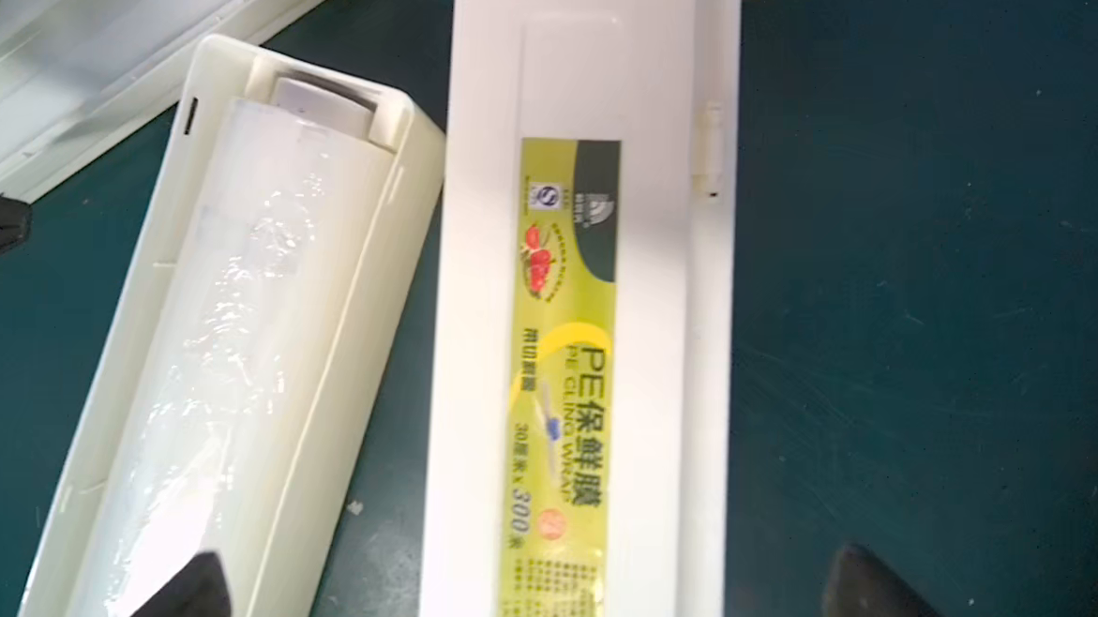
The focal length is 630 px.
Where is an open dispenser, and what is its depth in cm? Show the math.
Pixel: (368, 292)
Edge pixels: (88, 397), (350, 479)
Size in pixels = sqrt((350 - 88)**2 + (479 - 397)**2) = 275 px
Actual size ~ 10.1 cm
Distance from the camera = focal length * actual size / size in pixels = 630 * 10.1 / 275 = 23.1 cm
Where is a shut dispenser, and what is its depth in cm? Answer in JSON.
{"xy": [473, 292], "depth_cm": 18.4}
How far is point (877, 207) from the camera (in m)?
0.26
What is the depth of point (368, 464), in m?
0.28
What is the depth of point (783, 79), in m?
0.27
